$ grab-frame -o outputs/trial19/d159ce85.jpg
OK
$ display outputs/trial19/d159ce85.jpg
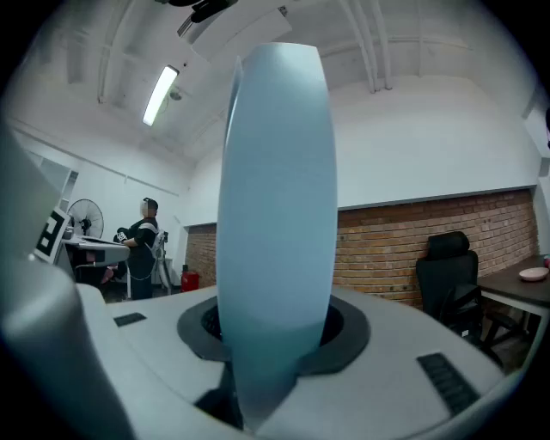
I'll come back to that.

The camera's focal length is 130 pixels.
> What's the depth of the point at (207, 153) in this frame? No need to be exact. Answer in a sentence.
The depth is 2.7 metres.
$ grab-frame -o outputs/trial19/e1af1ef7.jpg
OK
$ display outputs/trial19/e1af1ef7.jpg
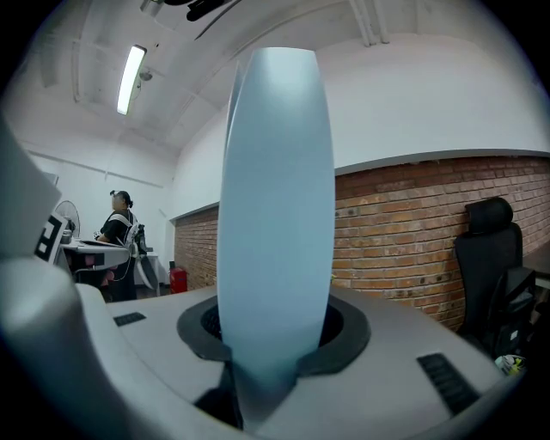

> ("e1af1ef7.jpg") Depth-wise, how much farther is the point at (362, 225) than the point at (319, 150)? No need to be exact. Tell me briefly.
Just about 0.6 metres.
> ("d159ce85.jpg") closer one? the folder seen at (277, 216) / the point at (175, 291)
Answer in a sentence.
The folder seen at (277, 216) is in front.
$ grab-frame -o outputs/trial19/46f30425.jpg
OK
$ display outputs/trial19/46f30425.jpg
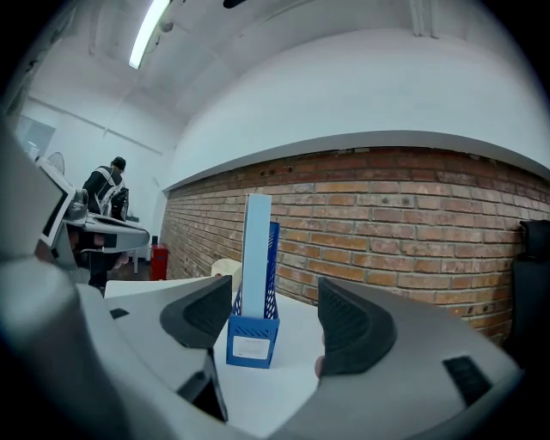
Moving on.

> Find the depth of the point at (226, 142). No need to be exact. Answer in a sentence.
That's 0.8 metres.
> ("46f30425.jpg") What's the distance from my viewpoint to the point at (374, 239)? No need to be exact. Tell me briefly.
Around 0.4 metres.
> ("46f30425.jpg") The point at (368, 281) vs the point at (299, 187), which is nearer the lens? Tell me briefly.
The point at (368, 281), it seems.
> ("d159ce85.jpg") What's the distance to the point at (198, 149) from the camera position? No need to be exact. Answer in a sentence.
That's 2.5 metres.
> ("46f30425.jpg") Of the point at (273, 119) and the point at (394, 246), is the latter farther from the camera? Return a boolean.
false
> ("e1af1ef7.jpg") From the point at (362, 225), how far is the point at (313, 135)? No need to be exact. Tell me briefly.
About 0.8 metres apart.
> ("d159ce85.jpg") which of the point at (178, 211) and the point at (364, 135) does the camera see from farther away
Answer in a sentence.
I'd go with the point at (178, 211).
